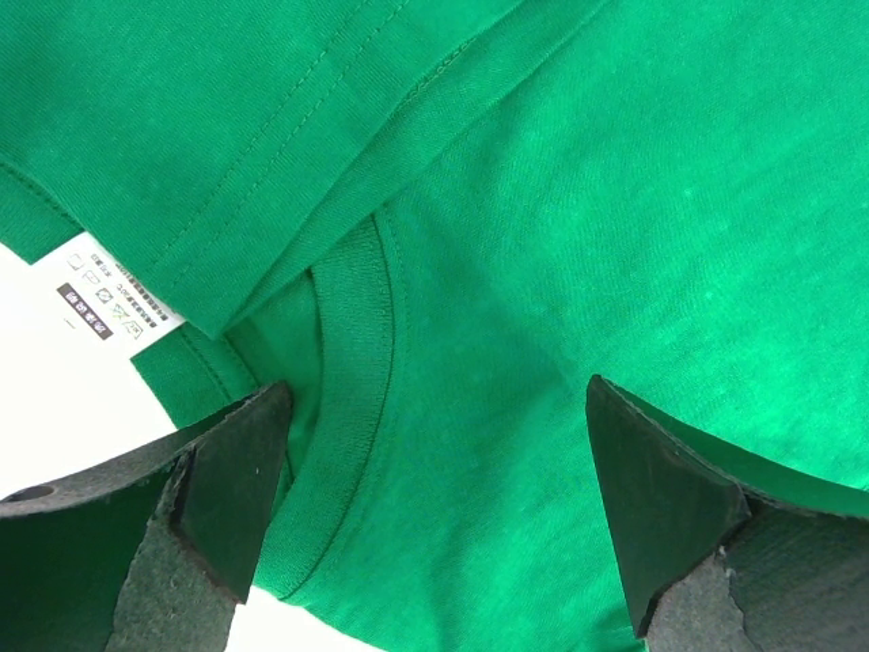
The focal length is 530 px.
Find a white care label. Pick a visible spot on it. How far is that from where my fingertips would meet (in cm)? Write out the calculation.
Where the fingertips would meet: pixel (436, 394), depth: about 14.9 cm
White care label: pixel (101, 302), depth: about 14.0 cm
Forward = object depth - fingertip depth = 14.0 - 14.9 = -0.9 cm
Right of the fingertips: about -8.9 cm
Down from the fingertips: about -2.5 cm
Straight-line distance = sqrt(forward^2 + right^2 + down^2) = sqrt((-0.9)^2 + (-8.9)^2 + (-2.5)^2) = 9.3 cm
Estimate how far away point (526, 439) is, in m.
0.162
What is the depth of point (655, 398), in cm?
16.2
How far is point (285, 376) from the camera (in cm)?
14.7
